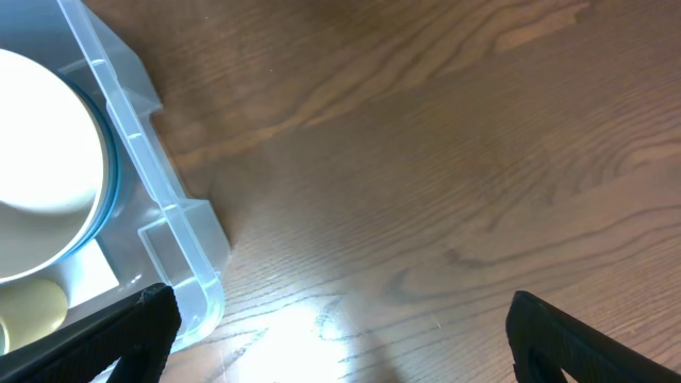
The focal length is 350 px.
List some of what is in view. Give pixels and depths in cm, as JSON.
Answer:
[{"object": "cream bowl", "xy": [43, 160], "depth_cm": 30.7}]

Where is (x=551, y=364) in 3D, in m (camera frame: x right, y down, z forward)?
(0.050, 0.040, 0.079)

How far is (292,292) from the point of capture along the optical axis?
363mm

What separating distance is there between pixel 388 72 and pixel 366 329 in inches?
10.74

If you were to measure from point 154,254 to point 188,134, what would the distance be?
12.5 centimetres

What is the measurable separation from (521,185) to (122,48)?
1.333 feet

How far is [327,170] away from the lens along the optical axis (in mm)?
359

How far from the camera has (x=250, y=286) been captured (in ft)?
1.178

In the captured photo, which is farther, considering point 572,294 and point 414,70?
point 572,294

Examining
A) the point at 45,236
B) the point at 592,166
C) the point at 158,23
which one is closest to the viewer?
the point at 45,236

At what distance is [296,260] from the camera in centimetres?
36.1

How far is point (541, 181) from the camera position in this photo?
1.235ft

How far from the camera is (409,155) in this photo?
364mm

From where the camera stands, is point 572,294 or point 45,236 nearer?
point 45,236

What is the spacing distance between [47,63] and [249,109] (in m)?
0.198

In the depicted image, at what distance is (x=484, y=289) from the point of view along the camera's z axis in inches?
14.89

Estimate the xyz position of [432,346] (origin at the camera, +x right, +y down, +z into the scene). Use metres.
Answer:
(0.104, 0.172, 0.377)

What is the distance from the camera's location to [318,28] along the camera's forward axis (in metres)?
0.351
